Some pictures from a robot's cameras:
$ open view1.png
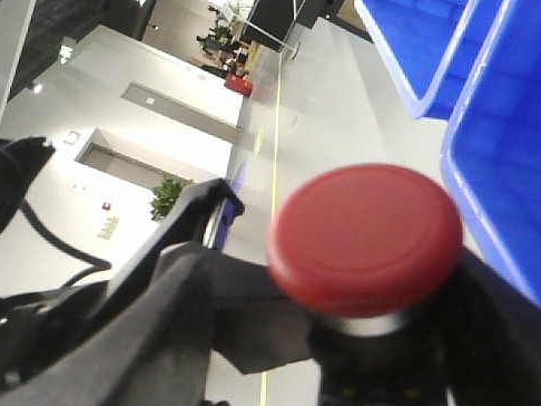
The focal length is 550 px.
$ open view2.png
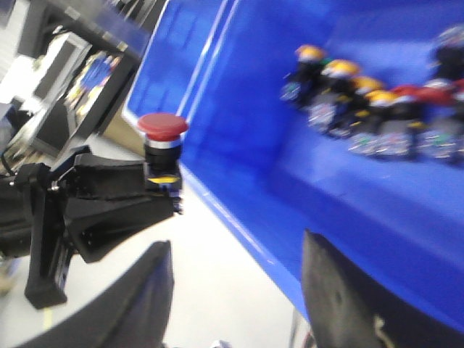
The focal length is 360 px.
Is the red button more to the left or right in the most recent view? left
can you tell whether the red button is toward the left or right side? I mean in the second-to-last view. right
